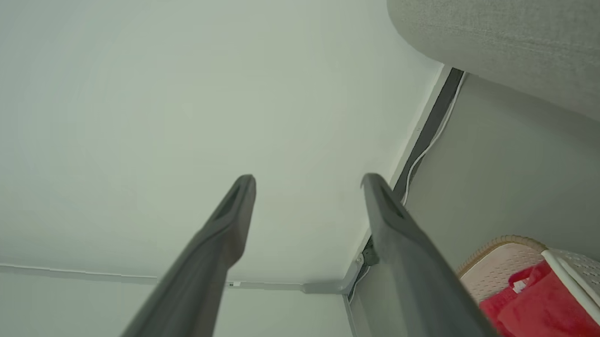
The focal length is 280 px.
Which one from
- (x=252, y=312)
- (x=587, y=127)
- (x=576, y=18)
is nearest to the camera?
(x=576, y=18)

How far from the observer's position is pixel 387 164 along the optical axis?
75.0cm

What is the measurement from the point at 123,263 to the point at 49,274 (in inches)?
8.25

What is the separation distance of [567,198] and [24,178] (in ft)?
3.547

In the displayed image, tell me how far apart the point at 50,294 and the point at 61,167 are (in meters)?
0.395

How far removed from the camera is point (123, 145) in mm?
623

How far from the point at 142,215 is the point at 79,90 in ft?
1.150

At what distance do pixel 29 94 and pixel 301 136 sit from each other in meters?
0.576

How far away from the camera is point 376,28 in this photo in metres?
0.554

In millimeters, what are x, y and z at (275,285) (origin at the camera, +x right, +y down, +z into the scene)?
(-83, 395, 945)

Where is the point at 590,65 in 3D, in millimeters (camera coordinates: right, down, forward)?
(153, -54, 137)

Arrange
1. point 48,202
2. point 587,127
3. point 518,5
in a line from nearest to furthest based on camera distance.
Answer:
point 518,5 → point 587,127 → point 48,202

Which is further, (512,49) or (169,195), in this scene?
(169,195)

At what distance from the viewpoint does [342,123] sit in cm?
66.6

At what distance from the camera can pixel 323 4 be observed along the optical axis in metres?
0.519

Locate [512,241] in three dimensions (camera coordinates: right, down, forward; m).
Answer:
(0.258, 0.089, 0.332)

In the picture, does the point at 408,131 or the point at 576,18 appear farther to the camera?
the point at 408,131

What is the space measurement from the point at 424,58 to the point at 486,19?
0.440 metres

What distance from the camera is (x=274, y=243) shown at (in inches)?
34.14

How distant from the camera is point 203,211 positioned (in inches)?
30.14

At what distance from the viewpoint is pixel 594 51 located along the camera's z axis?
0.429 feet

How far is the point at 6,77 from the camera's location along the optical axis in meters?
0.509
